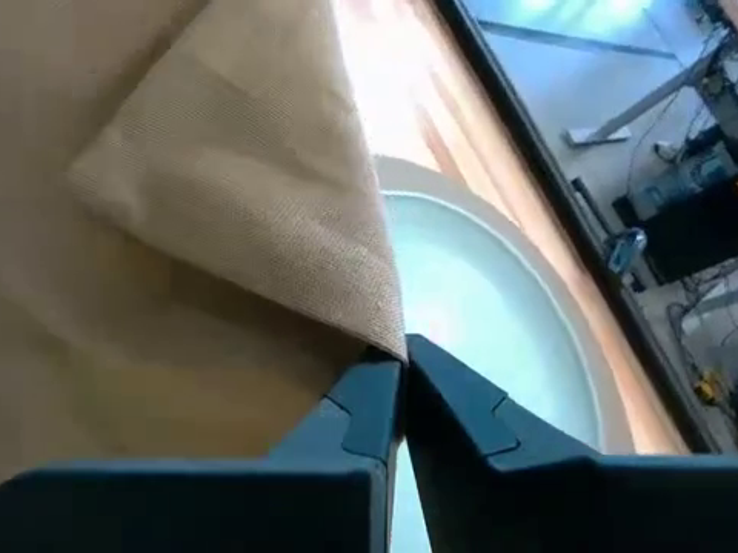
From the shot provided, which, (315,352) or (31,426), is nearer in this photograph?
(315,352)

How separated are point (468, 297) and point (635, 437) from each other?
19.9cm

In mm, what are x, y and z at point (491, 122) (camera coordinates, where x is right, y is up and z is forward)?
(121, 153, 496)

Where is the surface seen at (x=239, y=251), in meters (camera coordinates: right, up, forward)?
(-0.026, 0.005, 0.100)

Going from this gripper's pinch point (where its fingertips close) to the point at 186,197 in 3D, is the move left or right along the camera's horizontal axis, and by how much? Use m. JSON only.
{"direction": "left", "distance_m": 0.047}

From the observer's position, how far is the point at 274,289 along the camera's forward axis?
0.099 metres

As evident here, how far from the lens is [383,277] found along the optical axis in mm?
101

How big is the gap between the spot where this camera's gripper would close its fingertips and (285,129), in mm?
58

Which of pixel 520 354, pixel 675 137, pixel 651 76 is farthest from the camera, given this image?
pixel 651 76

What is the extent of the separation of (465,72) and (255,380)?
0.462 metres

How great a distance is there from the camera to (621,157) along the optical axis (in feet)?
8.799

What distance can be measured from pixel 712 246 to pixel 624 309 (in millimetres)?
2129

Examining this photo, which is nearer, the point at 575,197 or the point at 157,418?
the point at 157,418

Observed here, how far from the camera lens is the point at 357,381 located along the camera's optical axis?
8.1 centimetres

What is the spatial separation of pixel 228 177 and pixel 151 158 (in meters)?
0.016

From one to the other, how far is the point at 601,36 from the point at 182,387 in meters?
3.926

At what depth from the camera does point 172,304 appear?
137 mm

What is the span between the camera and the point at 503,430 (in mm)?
64

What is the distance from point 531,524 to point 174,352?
0.373 feet

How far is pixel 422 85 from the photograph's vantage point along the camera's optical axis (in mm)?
455

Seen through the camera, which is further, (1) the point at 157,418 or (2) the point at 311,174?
(1) the point at 157,418

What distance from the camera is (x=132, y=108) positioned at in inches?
4.11

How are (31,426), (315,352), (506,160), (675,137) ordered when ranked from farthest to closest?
(675,137) → (506,160) → (31,426) → (315,352)

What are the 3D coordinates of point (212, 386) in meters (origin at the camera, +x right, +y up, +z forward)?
(-0.041, -0.029, 0.131)

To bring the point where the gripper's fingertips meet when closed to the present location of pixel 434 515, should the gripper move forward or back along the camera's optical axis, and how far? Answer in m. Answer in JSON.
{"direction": "back", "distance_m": 0.030}

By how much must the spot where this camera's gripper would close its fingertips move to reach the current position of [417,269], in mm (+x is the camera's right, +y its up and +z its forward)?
(23, 23, 234)

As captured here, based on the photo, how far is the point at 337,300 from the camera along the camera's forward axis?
9.7cm
